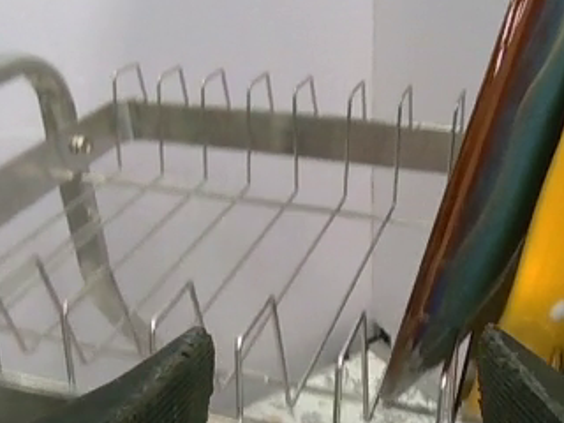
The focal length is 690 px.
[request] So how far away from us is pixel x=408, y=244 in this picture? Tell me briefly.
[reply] Close to 0.750 m.
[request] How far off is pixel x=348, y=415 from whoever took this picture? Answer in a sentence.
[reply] It's about 0.702 m away.
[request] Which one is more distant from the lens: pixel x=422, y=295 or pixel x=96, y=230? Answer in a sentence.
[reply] It's pixel x=96, y=230.
